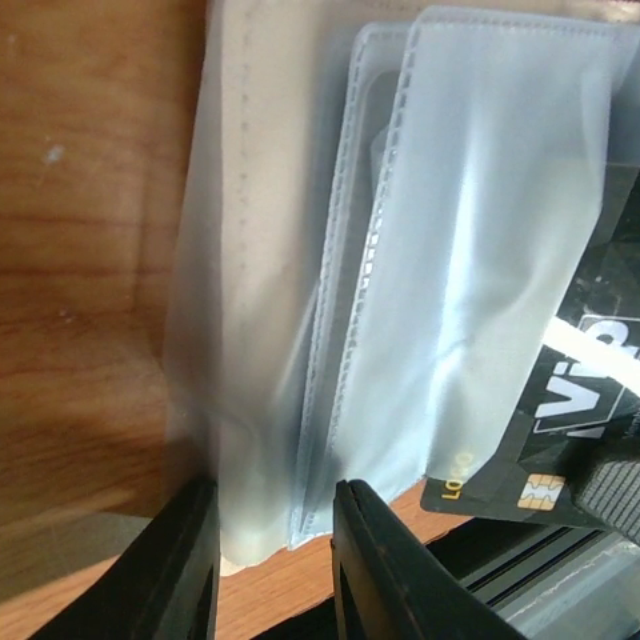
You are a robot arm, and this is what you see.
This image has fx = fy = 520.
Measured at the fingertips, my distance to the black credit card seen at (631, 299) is 76 millimetres.
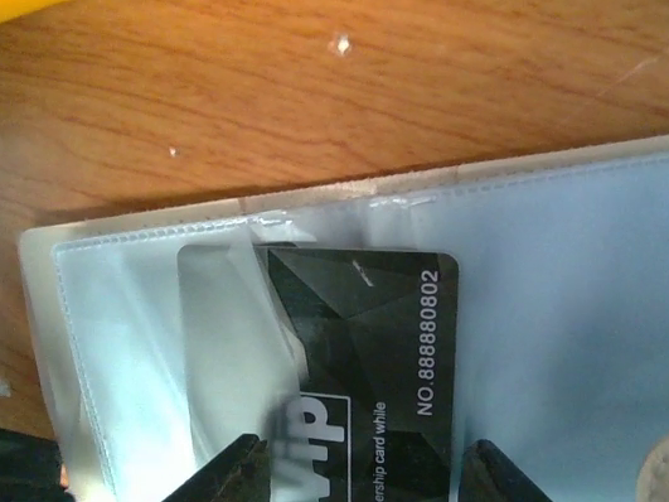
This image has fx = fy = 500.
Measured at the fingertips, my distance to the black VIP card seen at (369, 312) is 29 millimetres.
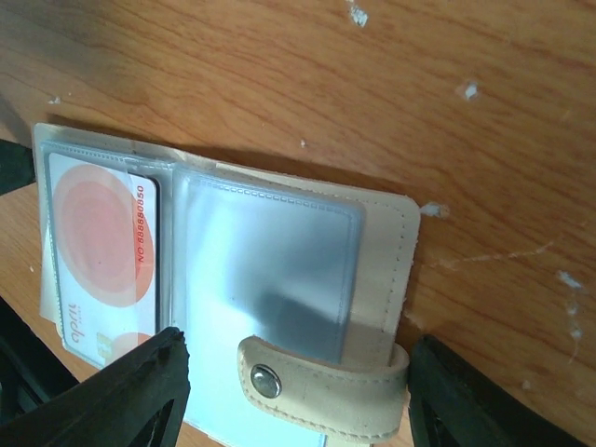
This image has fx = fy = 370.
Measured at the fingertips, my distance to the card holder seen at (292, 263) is 22 millimetres.
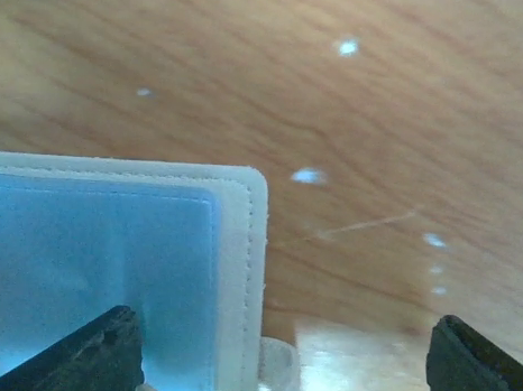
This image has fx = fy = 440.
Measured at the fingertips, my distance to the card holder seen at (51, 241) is 55 millimetres.
